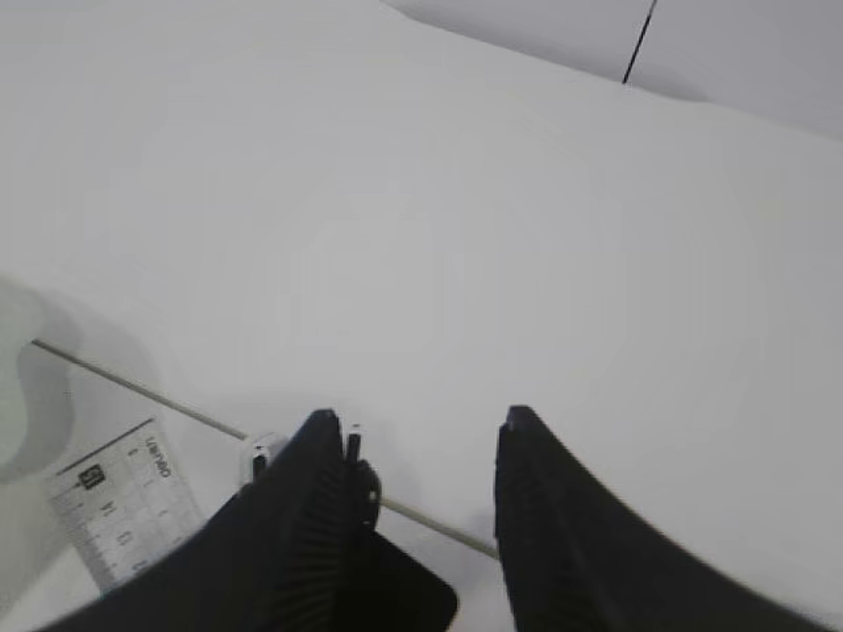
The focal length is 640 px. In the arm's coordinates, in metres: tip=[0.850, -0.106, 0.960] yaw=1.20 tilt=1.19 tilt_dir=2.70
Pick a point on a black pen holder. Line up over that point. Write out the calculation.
Black pen holder: pixel (397, 594)
Where the gripper would land: (359, 606)
Gap right in the picture ≈ 0.011 m
Gap up in the picture ≈ 0.002 m
Picture right, in the arm's axes = (cos(yaw), sin(yaw)) = (cos(1.20), sin(1.20)) = (0.362, 0.932)
Picture up, in the arm's axes = (-sin(yaw), cos(yaw)) = (-0.932, 0.362)
Move = gap right * picture right + gap up * picture up = 0.011 * (0.362, 0.932) + 0.002 * (-0.932, 0.362) = (0.002, 0.011) m
Target = tip + move = (0.850, -0.106) + (0.002, 0.011) = (0.852, -0.095) m
Length of the move = sqrt(0.002^2 + 0.011^2) = 0.011 m
Already lined up (within 0.02 m)? 0.011 < 0.02, so yes
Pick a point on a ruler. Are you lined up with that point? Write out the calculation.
Ruler: pixel (125, 515)
Where the gripper would land: (359, 606)
Gap right in the picture ≈ -0.064 m
Gap up in the picture ≈ 0.010 m
Picture right, in the arm's axes = (cos(yaw), sin(yaw)) = (cos(1.20), sin(1.20)) = (0.362, 0.932)
Picture up, in the arm's axes = (-sin(yaw), cos(yaw)) = (-0.932, 0.362)
Move = gap right * picture right + gap up * picture up = -0.064 * (0.362, 0.932) + 0.010 * (-0.932, 0.362) = (-0.032, -0.056) m
Target = tip + move = (0.850, -0.106) + (-0.032, -0.056) = (0.818, -0.162) m
Length of the move = sqrt((-0.032)^2 + (-0.056)^2) = 0.064 m
Lined up (within 0.02 m)? 0.064 >= 0.02, so no
